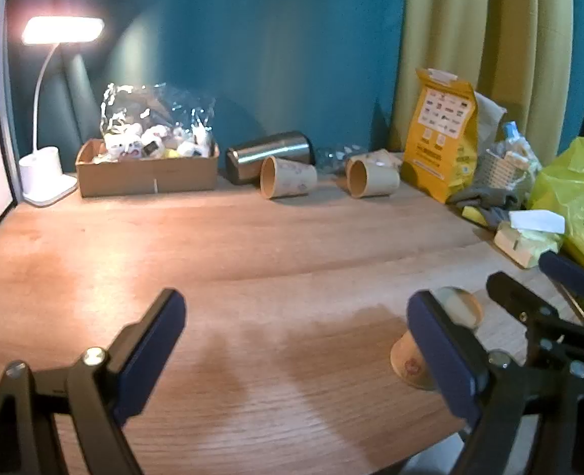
Prompt: Find which of the spot at [441, 409] and the spot at [219, 66] lies farther from the camera. Answer in a sentence.
Response: Between the spot at [219, 66] and the spot at [441, 409], the one that lies farther from the camera is the spot at [219, 66].

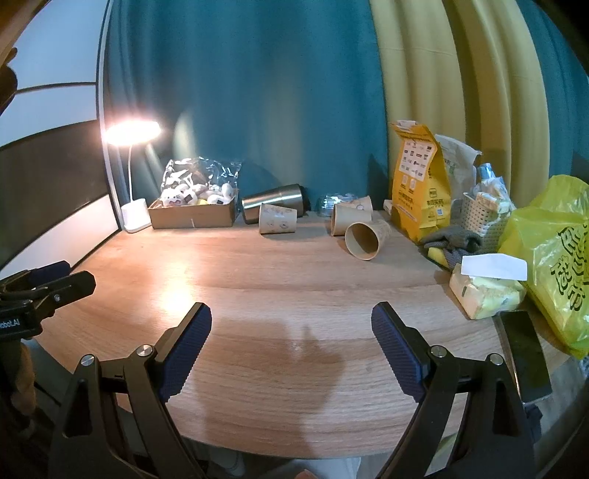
Prompt: Find which of the spot at [465, 107] and the spot at [210, 295] lies farther from the camera. Answer in a sentence.
Response: Between the spot at [210, 295] and the spot at [465, 107], the one that lies farther from the camera is the spot at [465, 107].

